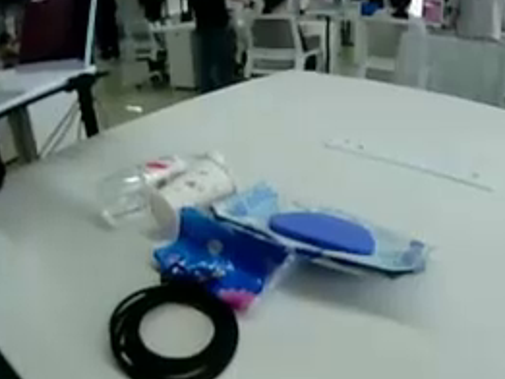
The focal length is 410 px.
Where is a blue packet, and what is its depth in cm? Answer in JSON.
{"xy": [217, 254], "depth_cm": 39.9}
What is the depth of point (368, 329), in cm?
32.7
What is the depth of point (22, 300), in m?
0.356
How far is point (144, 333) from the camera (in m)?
0.324
